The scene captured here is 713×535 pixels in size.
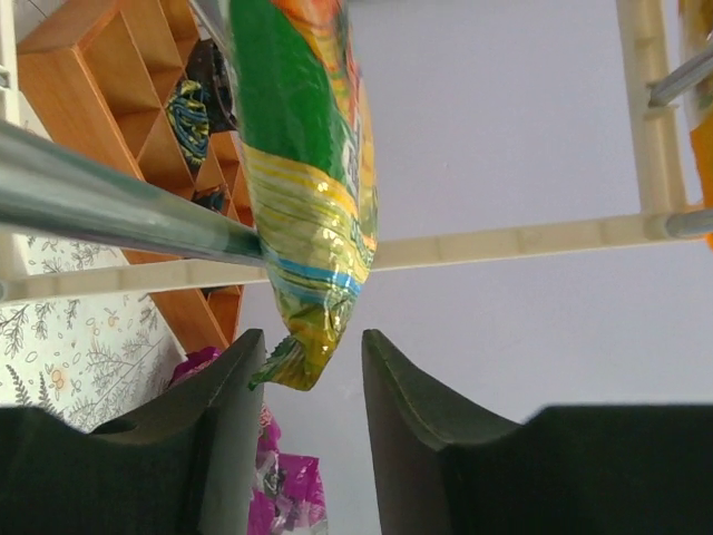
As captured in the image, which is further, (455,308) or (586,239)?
(455,308)

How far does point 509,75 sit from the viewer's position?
2.231 ft

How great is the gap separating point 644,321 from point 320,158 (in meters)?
0.782

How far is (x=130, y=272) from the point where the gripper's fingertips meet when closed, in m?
0.129

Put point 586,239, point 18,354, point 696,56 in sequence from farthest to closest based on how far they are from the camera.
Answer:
1. point 18,354
2. point 586,239
3. point 696,56

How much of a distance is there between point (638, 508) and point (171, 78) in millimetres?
496

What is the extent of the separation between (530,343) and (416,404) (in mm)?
717

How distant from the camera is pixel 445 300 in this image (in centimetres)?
74.2

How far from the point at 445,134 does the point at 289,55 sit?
64.3 centimetres

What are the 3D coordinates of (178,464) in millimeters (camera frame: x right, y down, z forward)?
(-21, 23, 55)

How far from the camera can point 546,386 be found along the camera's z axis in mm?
762

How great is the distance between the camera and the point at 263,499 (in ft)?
1.473

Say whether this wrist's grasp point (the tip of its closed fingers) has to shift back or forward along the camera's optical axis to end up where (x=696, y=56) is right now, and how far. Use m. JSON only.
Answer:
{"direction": "forward", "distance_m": 0.040}

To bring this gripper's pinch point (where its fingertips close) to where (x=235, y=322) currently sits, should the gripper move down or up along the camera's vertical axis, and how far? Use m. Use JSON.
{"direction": "down", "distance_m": 0.044}

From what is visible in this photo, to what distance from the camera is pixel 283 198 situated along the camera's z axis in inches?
3.66

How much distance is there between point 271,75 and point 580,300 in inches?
29.13

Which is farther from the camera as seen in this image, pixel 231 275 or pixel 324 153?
pixel 231 275

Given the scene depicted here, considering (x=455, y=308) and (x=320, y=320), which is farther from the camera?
(x=455, y=308)

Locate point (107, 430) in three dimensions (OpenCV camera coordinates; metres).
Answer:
(-0.037, 0.024, 0.068)

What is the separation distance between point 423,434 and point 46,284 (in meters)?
0.232

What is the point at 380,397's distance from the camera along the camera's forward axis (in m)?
0.106

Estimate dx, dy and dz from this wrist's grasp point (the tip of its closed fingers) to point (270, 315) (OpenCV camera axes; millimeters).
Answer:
(-123, 56, 597)

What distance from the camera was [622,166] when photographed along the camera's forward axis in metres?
0.696

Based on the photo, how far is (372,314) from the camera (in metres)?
0.749

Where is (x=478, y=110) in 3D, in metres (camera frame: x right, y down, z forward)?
(0.171, -0.221, 0.690)

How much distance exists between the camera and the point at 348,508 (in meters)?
0.818

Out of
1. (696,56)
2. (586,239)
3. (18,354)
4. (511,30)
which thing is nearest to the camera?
(696,56)
